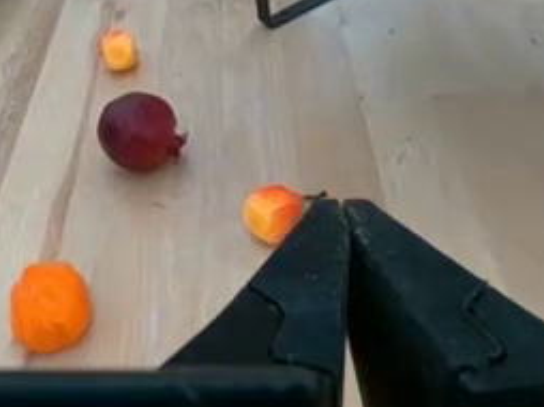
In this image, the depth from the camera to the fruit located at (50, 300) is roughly 0.331 meters.
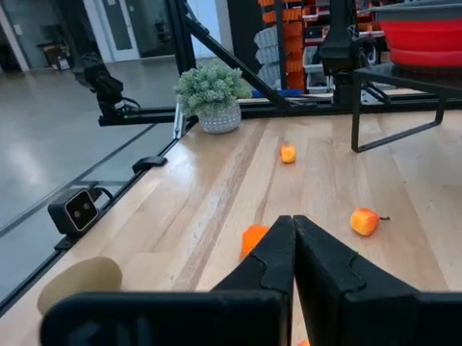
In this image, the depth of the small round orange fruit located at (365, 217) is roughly 0.340 meters.
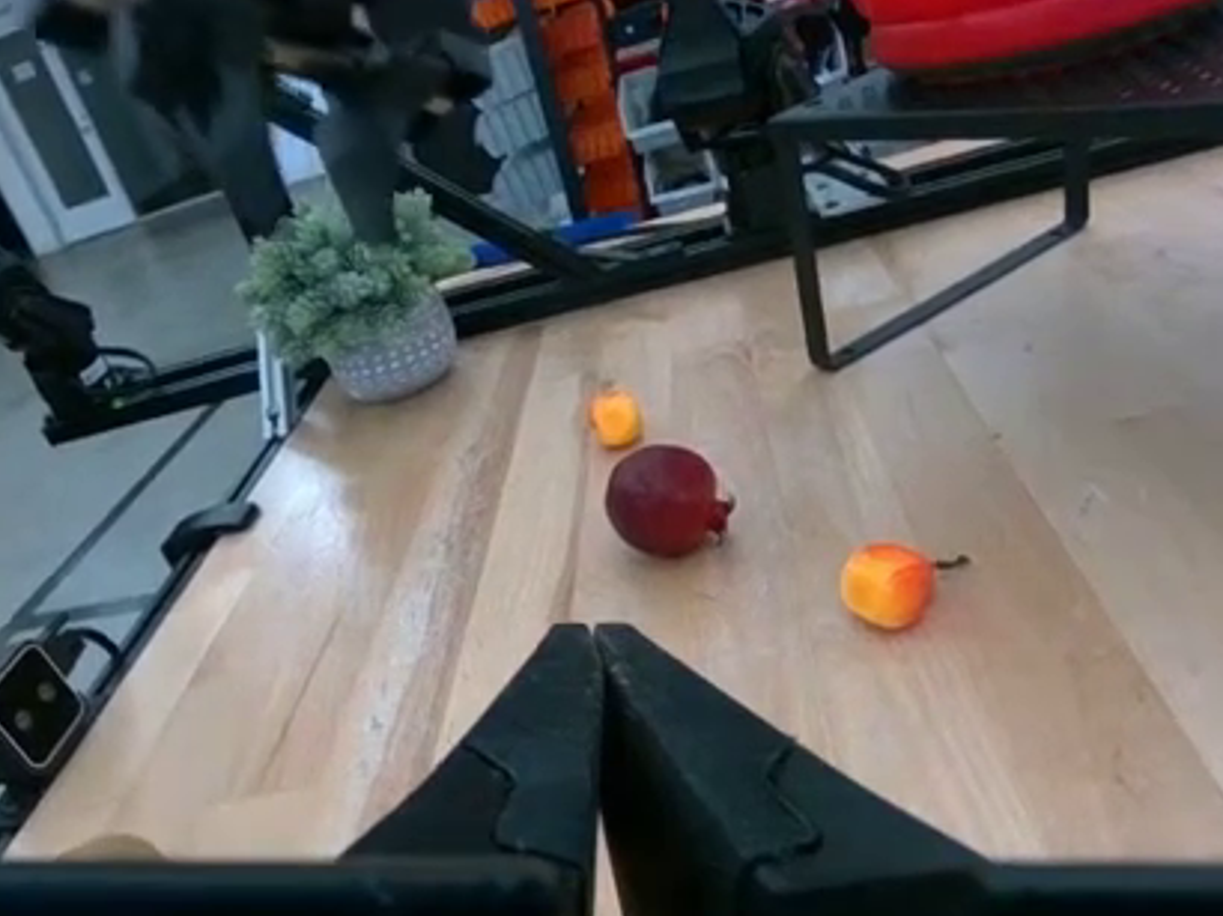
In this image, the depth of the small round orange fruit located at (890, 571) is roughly 0.332 meters.
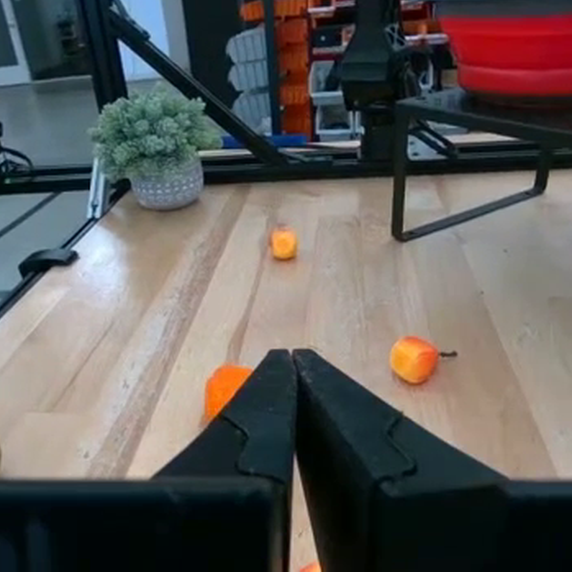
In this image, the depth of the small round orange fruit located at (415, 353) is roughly 0.340 meters.
